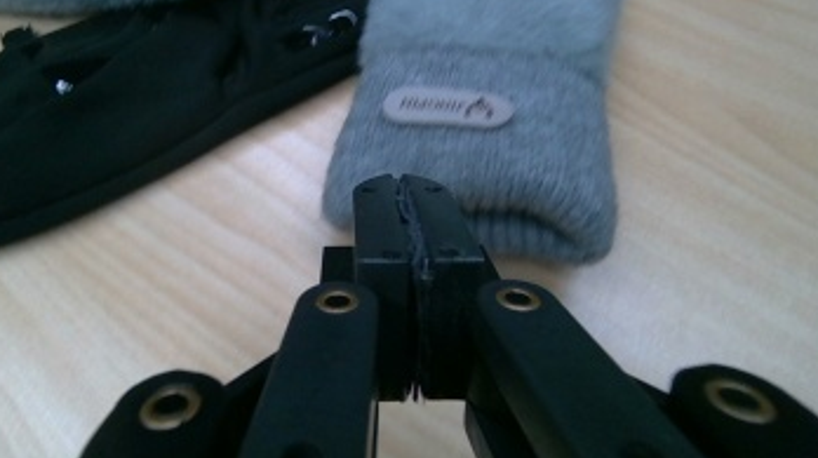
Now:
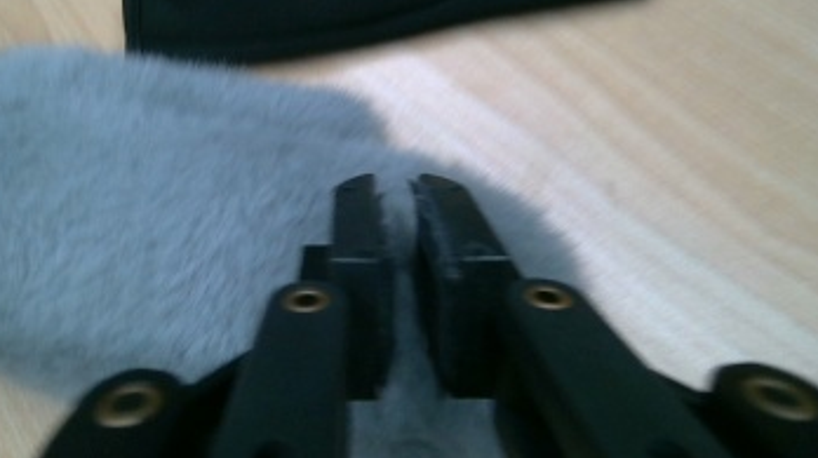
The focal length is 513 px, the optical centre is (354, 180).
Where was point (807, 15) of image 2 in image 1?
hidden
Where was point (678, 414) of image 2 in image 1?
on the gripper
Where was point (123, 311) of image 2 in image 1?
out of view
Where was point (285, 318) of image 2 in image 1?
on the gripper
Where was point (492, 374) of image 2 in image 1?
on the gripper
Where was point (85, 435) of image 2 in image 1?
on the gripper
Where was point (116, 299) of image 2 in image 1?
out of view
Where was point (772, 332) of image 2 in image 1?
hidden
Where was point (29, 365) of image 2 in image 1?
out of view
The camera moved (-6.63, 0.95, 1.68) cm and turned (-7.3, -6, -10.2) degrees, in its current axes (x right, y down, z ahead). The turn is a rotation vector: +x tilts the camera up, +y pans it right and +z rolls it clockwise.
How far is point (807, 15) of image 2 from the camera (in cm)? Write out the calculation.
Same point in image 1: hidden, so can't triangulate
Estimated depth: about 16.5 cm
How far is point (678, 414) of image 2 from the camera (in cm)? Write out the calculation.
Same point in image 1: it moves with the camera, so can't triangulate
Estimated depth: about 4.9 cm
